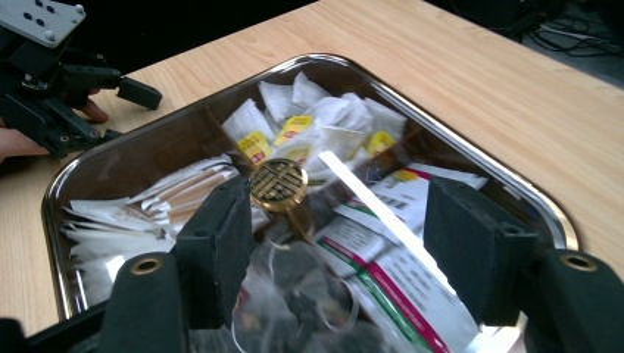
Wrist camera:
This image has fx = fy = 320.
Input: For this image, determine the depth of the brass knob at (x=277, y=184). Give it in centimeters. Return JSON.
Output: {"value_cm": 17}
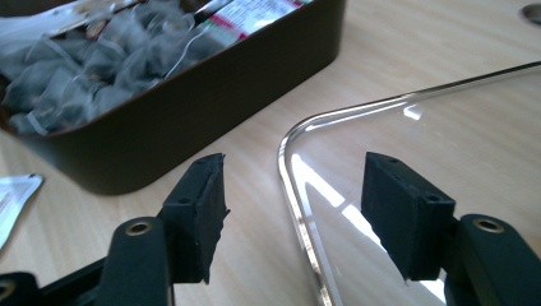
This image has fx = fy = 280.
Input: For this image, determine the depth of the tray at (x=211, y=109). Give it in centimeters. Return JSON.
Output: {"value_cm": 18}
